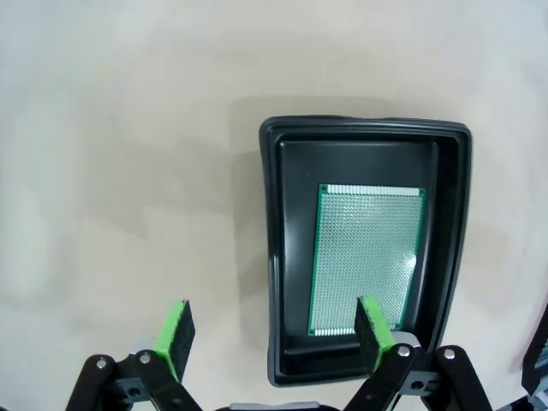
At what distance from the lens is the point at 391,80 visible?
0.619ft

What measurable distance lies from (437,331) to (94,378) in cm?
23.3

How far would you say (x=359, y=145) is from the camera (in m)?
0.197

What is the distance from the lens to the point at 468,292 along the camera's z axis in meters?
0.235

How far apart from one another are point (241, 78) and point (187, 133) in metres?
0.049

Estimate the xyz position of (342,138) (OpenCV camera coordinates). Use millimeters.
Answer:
(43, -45, 189)

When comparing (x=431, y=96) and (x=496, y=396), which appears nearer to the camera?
(x=431, y=96)

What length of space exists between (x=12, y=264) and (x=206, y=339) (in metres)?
0.193

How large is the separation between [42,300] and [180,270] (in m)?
0.147

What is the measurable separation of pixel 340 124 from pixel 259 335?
16.7 centimetres

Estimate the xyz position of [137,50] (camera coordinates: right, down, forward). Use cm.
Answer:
(-9.2, -10.7, 17.4)

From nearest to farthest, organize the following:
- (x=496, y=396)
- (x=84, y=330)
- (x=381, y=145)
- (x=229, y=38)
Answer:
(x=229, y=38) → (x=381, y=145) → (x=84, y=330) → (x=496, y=396)

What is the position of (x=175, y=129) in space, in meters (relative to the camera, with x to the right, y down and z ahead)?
(-0.065, -0.052, 0.189)

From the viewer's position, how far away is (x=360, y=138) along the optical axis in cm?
19.1

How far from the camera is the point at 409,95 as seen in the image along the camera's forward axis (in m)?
0.192

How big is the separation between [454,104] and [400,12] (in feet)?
0.259

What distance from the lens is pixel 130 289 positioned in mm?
215

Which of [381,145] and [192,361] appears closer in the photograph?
[381,145]

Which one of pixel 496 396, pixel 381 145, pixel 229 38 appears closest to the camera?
pixel 229 38

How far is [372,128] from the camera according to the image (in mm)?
169

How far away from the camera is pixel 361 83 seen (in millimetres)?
188

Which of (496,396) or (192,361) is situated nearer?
(192,361)

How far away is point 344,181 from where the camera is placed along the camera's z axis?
0.202m
